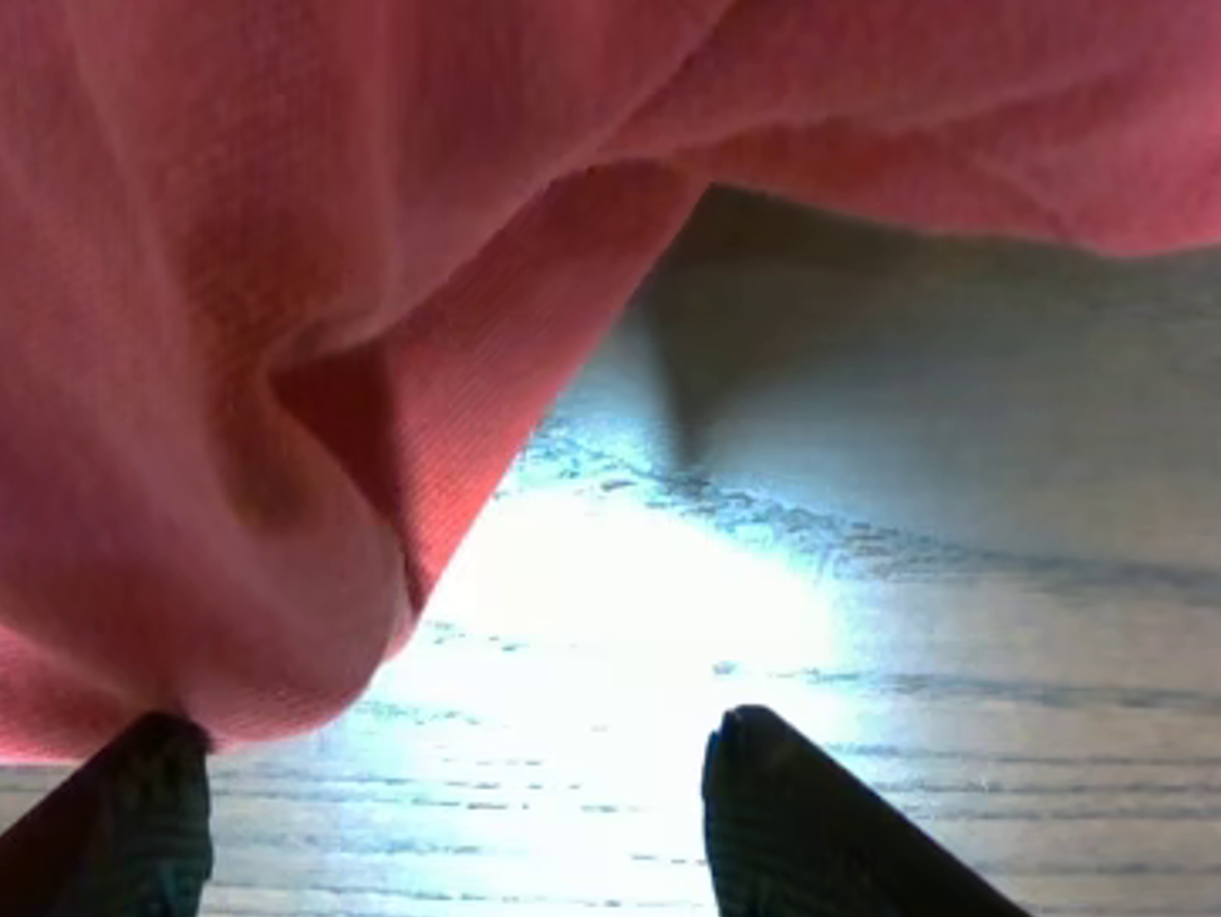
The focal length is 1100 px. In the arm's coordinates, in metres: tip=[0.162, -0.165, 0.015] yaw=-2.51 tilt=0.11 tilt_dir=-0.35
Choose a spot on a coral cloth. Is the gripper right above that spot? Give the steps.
Coral cloth: pixel (362, 55)
Going straight down, the gripper lands at: (464, 591)
Gap right in the picture ≈ -0.008 m
Gap up in the picture ≈ 0.059 m
Picture right, in the arm's axes = (cos(yaw), sin(yaw)) = (cos(-2.51), sin(-2.51)) = (-0.807, -0.590)
Picture up, in the arm's axes = (-sin(yaw), cos(yaw)) = (0.590, -0.807)
Move = gap right * picture right + gap up * picture up = -0.008 * (-0.807, -0.590) + 0.059 * (0.590, -0.807) = (0.041, -0.043) m
New position = tip + move = (0.162, -0.165) + (0.041, -0.043) = (0.203, -0.208) m
Distance to move = sqrt(0.041^2 + (-0.043)^2) = 0.059 m
Lined up (within 0.02 m)? 0.059 >= 0.02, so no
